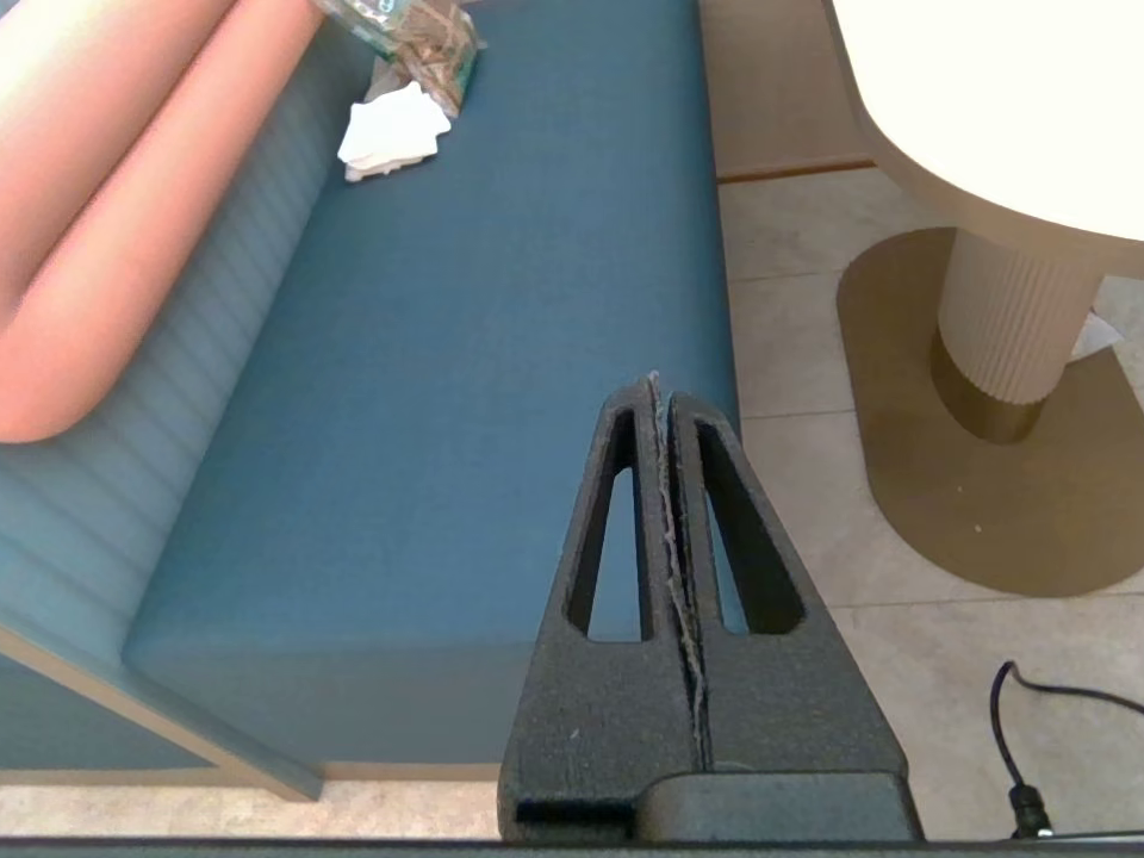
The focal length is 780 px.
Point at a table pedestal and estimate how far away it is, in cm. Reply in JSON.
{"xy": [1014, 460], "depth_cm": 104.9}
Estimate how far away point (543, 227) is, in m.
0.902
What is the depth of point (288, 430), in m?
0.782
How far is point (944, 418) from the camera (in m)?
1.108
